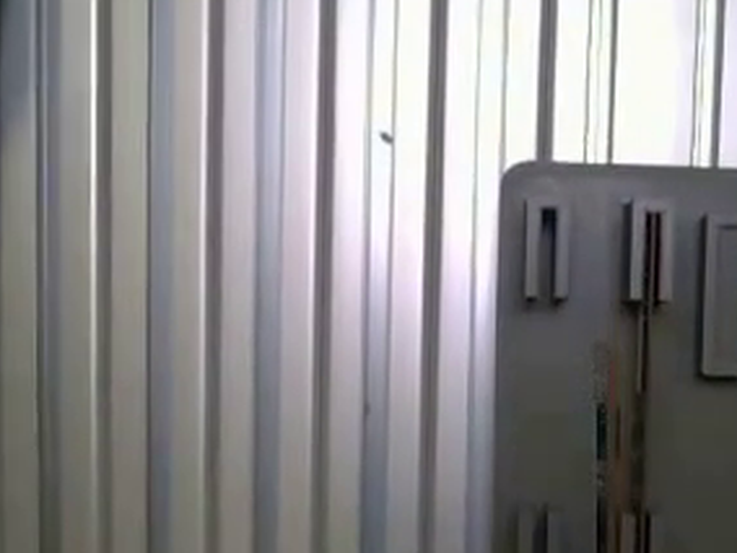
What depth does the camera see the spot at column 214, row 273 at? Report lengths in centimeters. 39.1 cm.
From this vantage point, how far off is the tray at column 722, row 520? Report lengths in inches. 13.9 in.
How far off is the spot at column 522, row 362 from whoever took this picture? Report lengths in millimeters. 366 mm.
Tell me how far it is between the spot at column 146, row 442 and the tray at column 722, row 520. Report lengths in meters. 0.215 m.
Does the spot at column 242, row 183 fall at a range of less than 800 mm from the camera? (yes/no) Yes.
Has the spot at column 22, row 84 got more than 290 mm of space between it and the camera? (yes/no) Yes.
